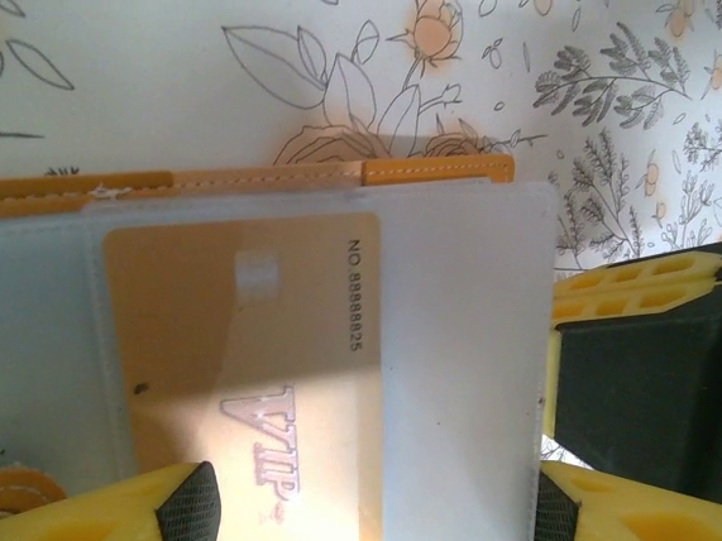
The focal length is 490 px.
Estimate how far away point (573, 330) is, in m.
0.123
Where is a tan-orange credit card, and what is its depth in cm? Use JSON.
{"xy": [240, 353], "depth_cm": 10.3}
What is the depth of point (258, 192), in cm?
10.7
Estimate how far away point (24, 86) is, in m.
0.083
